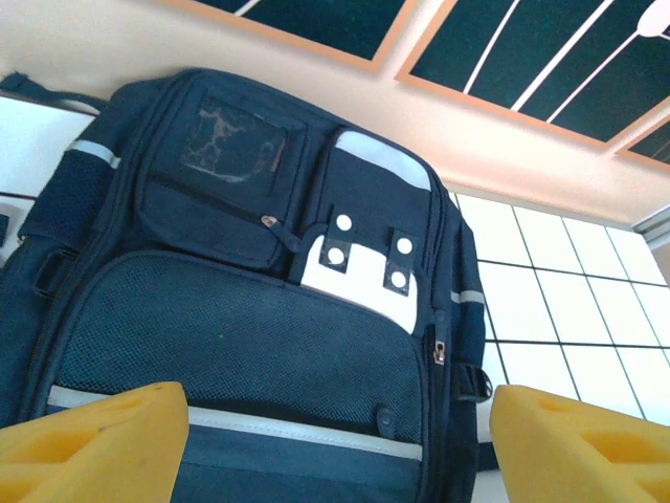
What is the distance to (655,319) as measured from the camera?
1.946ft

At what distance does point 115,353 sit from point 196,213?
11.8 centimetres

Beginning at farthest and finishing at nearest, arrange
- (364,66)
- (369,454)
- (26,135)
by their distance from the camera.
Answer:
1. (364,66)
2. (26,135)
3. (369,454)

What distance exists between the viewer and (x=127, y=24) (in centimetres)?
34.5

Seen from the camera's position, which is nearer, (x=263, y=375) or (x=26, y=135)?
(x=263, y=375)

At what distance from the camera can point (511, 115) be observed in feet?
1.58

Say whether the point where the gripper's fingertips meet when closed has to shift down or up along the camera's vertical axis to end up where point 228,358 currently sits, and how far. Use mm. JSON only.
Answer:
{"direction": "down", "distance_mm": 34}

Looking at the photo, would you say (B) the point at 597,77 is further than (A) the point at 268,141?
Yes

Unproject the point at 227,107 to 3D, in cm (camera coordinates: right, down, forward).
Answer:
(-9.5, -13.2, 37.2)

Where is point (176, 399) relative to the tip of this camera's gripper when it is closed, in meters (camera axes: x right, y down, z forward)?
(-0.035, -0.003, -0.006)

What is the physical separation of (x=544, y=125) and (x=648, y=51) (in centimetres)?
11.5

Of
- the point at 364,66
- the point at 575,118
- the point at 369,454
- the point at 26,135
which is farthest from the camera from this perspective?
the point at 575,118

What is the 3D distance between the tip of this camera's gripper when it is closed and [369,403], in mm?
211

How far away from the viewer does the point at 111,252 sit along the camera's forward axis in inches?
10.88

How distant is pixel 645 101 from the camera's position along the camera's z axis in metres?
0.48

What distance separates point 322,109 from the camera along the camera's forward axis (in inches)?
16.42

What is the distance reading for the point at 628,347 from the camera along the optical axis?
538 millimetres

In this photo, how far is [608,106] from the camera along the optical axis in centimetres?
48.4

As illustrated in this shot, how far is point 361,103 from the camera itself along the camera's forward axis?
0.44 metres

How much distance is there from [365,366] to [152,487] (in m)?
0.24

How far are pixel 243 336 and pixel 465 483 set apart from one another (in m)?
0.20

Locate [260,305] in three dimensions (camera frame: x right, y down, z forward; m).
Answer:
(-0.053, 0.037, 0.299)

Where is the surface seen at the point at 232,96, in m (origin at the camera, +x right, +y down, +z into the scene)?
(-0.091, -0.143, 0.377)

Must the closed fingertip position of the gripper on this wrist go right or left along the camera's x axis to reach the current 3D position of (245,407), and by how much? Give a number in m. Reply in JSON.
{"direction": "left", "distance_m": 0.056}

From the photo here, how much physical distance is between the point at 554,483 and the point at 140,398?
0.08m

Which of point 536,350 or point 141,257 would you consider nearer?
point 141,257

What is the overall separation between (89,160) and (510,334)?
43.9 centimetres
